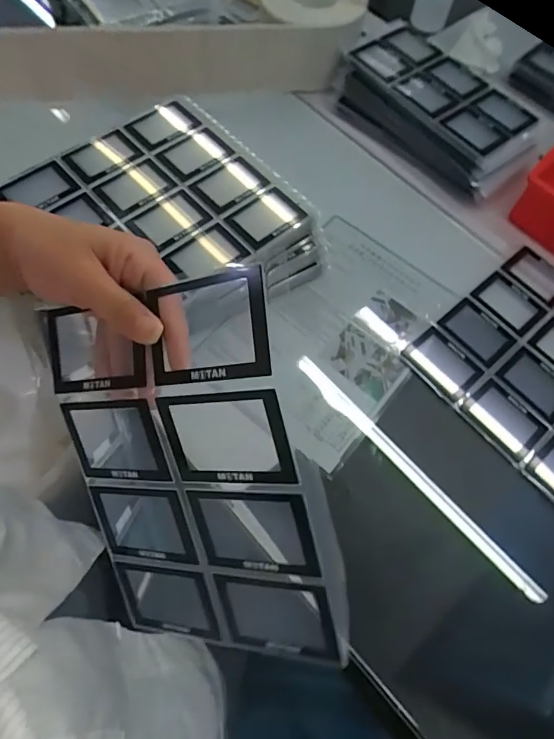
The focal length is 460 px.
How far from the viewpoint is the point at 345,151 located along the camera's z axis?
29.74 inches

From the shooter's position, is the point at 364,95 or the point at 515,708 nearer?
the point at 364,95

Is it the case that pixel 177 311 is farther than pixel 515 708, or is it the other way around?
pixel 515 708

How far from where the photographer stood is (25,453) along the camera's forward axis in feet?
2.586

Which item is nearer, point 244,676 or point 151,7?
point 151,7

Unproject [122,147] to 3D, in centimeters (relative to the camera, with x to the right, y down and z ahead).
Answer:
(-20.5, -29.3, 60.2)

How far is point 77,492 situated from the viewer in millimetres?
656

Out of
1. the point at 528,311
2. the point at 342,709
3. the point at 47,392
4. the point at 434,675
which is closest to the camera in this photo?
the point at 528,311

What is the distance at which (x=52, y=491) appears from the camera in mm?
654

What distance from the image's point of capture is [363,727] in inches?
40.54

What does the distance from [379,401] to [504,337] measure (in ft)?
0.615

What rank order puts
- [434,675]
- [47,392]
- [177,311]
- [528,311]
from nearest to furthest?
[177,311]
[528,311]
[47,392]
[434,675]

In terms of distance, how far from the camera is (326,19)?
2.189 ft

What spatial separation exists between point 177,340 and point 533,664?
4.256 feet

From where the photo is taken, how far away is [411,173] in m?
0.701

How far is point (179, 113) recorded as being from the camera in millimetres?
622

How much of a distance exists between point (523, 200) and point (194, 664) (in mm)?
725

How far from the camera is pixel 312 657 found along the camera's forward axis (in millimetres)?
312

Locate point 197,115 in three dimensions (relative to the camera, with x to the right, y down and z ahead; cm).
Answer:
(-10.9, -34.6, 62.2)

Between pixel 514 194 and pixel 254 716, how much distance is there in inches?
49.13

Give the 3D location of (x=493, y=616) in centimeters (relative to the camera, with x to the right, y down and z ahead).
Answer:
(59.6, 68.0, 126.0)

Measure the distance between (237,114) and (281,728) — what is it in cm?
133.7

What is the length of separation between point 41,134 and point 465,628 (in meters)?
1.522
